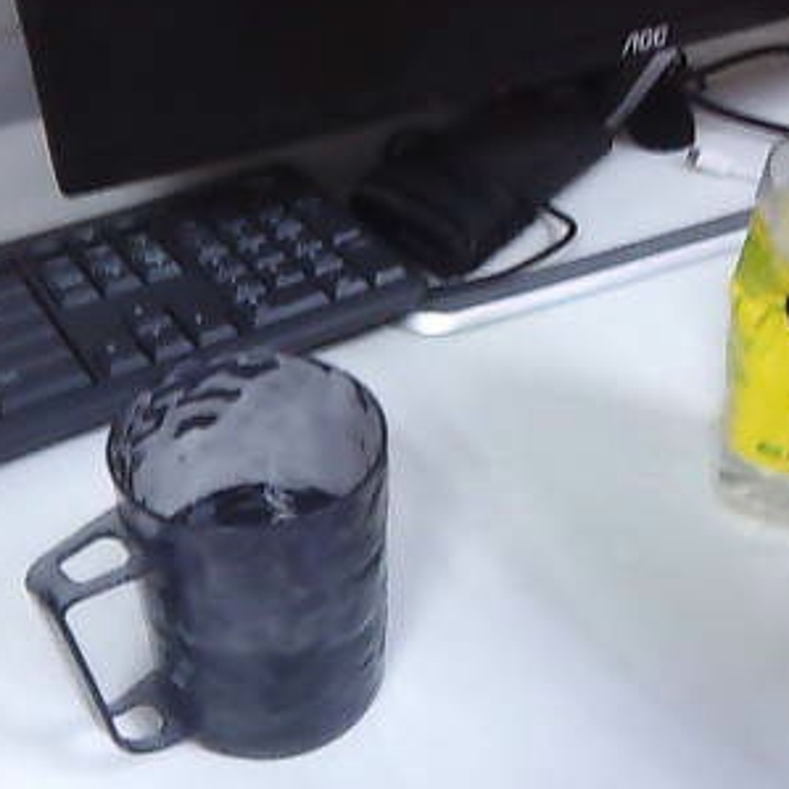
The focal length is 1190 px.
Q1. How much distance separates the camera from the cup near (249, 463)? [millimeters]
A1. I'd say 381 mm.

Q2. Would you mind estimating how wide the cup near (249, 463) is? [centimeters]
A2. Maybe 8.9 cm.

